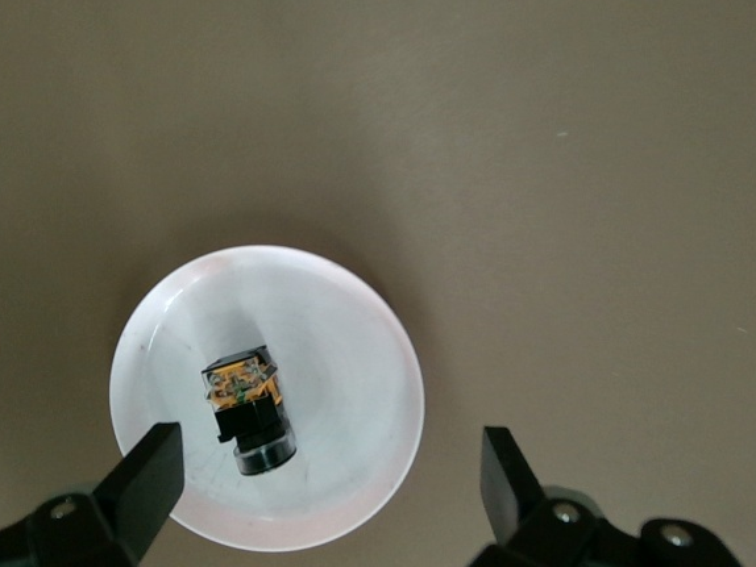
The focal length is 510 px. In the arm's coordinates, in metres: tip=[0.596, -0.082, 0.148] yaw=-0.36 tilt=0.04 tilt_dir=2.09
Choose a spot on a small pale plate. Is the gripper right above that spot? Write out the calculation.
Small pale plate: at (339, 346)
Where the gripper would land: (358, 332)
Error right in the image: about -0.011 m
Error up in the image: about -0.010 m
Image right, in the arm's axes = (cos(yaw), sin(yaw)) = (cos(-0.36), sin(-0.36)) = (0.936, -0.352)
Image up, in the arm's axes = (-sin(yaw), cos(yaw)) = (0.352, 0.936)
Move = error right * image right + error up * image up = -0.011 * (0.936, -0.352) + (-0.010) * (0.352, 0.936) = (-0.014, -0.005) m
Goal = tip + move = (0.596, -0.082) + (-0.014, -0.005) = (0.582, -0.087) m
Length of the move = sqrt((-0.014)^2 + (-0.005)^2) = 0.015 m
Lined up (within 0.02 m)? 0.015 < 0.02, so yes
